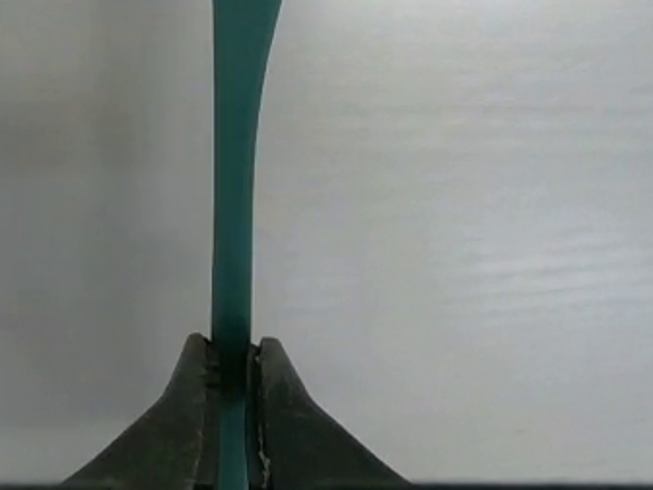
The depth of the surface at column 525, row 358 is 0.22 meters.
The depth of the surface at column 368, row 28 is 0.18 meters.
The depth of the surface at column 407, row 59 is 0.18 meters.
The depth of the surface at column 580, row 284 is 0.21 meters.
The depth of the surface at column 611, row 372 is 0.22 meters.
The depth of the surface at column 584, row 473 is 0.24 meters.
